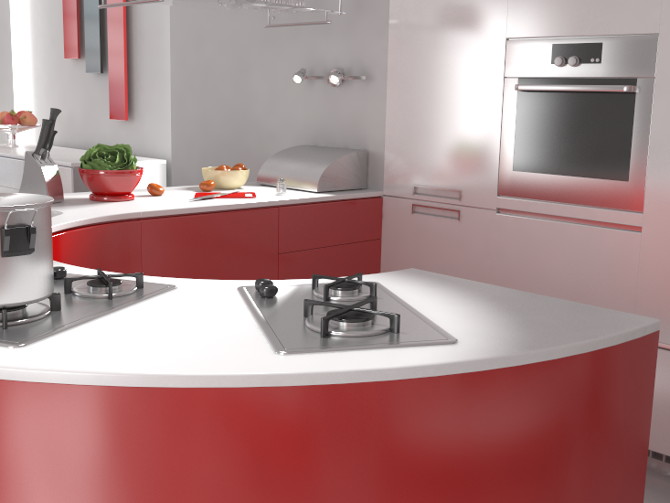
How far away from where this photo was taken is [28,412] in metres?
1.17

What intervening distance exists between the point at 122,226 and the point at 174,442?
1640 millimetres

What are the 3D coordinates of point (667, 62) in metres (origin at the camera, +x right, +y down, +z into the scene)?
(1.09, -0.62, 2.60)

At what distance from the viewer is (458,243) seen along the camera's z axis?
10.8 feet

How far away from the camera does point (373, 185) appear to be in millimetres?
3603

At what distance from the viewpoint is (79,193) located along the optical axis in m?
3.20

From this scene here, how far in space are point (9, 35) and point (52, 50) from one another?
48 centimetres

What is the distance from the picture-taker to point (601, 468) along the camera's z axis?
55.9 inches

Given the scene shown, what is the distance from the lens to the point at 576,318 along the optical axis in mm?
1476

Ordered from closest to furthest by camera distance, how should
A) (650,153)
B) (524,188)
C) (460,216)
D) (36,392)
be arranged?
(36,392), (650,153), (524,188), (460,216)

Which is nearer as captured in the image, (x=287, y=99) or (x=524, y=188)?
(x=524, y=188)

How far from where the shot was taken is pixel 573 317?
148 centimetres

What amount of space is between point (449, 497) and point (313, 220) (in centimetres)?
212

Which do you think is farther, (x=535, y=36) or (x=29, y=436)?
(x=535, y=36)

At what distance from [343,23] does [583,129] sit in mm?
1294

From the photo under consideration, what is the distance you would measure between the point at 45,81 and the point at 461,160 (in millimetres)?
4061

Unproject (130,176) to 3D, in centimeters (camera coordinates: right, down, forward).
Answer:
(-73, -27, 295)

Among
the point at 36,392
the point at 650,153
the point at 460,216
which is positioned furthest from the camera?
the point at 460,216

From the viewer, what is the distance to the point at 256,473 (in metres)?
1.18

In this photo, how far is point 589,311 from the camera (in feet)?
5.02

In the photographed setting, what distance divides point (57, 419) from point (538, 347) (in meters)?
0.74

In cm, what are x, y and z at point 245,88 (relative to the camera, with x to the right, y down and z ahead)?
(-46, -83, 417)

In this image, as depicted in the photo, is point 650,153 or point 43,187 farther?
point 43,187
